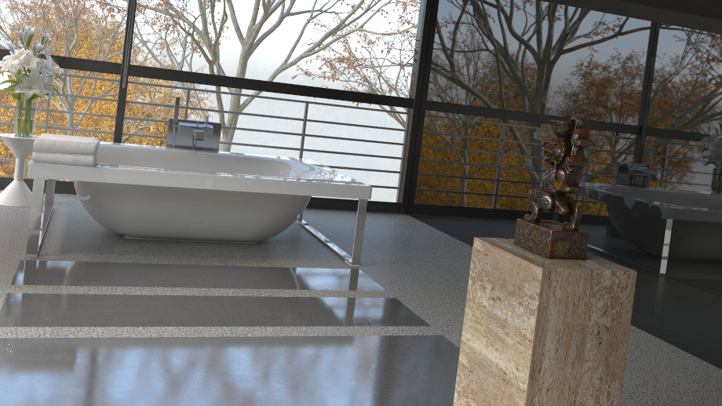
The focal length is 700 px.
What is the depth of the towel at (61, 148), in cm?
383.4
